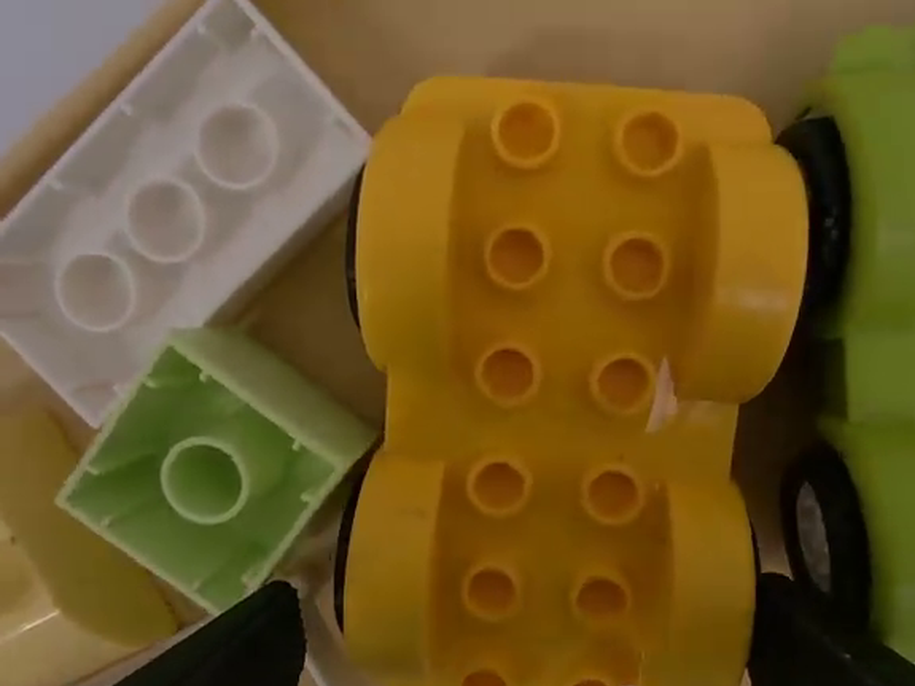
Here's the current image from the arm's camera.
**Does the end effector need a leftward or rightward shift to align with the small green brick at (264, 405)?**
Left

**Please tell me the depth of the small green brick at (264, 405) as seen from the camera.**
9.0 centimetres

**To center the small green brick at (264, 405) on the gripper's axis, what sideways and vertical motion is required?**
Left by 3.8 centimetres; up by 3.1 centimetres

